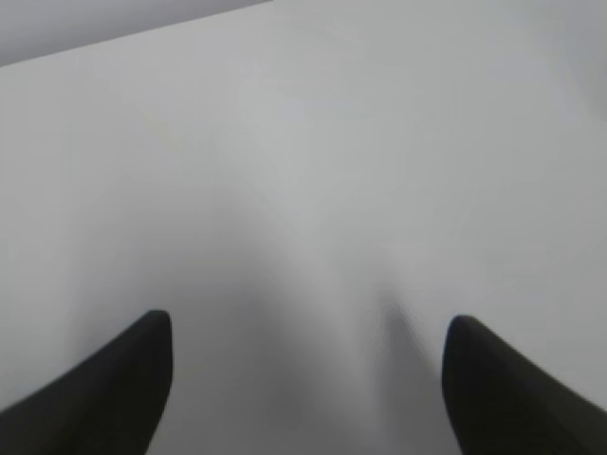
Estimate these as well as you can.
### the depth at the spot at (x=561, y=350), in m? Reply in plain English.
The range from the camera to the spot at (x=561, y=350) is 0.160 meters.

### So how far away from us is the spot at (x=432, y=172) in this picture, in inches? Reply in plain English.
The depth of the spot at (x=432, y=172) is 8.0 inches.

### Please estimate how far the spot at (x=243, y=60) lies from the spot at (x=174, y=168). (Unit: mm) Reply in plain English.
The distance separating the spot at (x=243, y=60) and the spot at (x=174, y=168) is roughly 77 millimeters.

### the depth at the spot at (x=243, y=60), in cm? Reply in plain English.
Looking through the camera, the spot at (x=243, y=60) is about 25.2 centimeters away.

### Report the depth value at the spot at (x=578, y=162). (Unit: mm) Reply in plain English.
The spot at (x=578, y=162) is at a depth of 202 millimeters.

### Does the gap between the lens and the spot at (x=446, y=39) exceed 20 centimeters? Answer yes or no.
Yes

